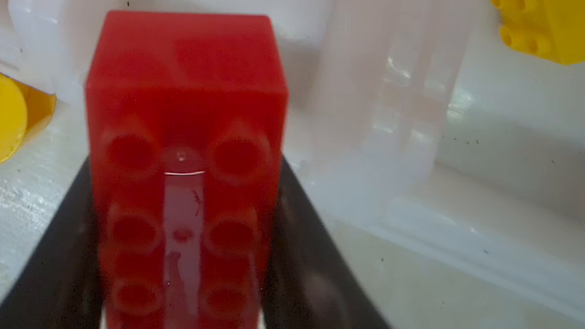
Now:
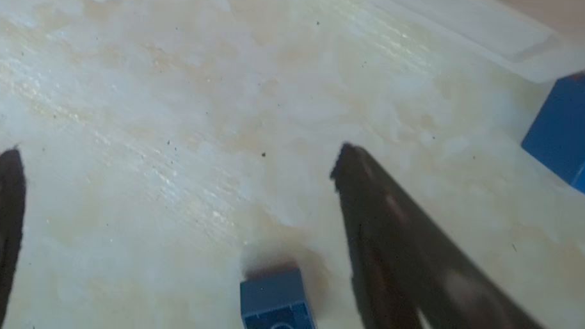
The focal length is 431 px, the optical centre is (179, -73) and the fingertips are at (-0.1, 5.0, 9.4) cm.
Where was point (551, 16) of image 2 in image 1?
out of view
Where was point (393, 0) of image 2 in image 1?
[462, 259]
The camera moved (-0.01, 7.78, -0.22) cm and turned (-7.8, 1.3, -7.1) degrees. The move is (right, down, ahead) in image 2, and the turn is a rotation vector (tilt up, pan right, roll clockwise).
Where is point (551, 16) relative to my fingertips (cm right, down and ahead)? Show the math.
Same point in image 1: out of view, so can't triangulate
Depth by eye ≈ 17.5 cm
Right of the camera ≈ 15.1 cm
Down from the camera ≈ 3.4 cm
From the fingertips = (right, down, depth) − fingertips = (15.1, 3.4, 17.5) − (-0.1, 5.0, 9.4) = (15.2, -1.6, 8.1) cm
Between the fingers? no
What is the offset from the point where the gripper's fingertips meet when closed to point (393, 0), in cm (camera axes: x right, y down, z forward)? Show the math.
Same point in image 1: (462, 259)
Lens distortion: small
With the camera's turn undone = (462, 259) rotated by (7.8, -1.3, 7.1) degrees = (388, 198)
Parallax in y = 198 − 0 = 198 px
Pixels from centre = 198 − (-73) = 271 px
Depth = (focal length × move down − pixels from centre × move ahead) ÷ parallax = (431 × 7.78 − 271 × (-0.22)) ÷ 198 = (3353.18 − (-59.62)) ÷ 198 = 3412.8 ÷ 198 = 17.2 cm
Right of the camera = (x − centre x) × depth ÷ focal length = (393 − 179) × 17.2 ÷ 431 = 8.5 cm
Down from the camera = (y − centre y) × depth ÷ focal length = (0 − (-73)) × 17.2 ÷ 431 = 2.9 cm
From the fingertips = (right, down, depth) − fingertips = (8.5, 2.9, 17.2) − (-0.1, 5.0, 9.4) = (8.6, -2.1, 7.8) cm
Between the fingers? no
